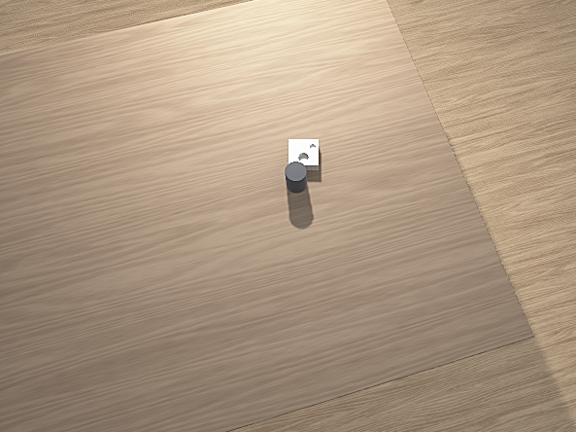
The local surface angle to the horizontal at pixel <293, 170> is 0°.
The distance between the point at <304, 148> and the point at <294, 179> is 11.2 centimeters.
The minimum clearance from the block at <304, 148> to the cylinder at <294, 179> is 1.0 centimeters.
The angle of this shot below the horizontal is 70°.
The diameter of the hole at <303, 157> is 2.5 centimeters.
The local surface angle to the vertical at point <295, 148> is 89°.
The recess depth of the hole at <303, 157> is 1.1 centimeters.
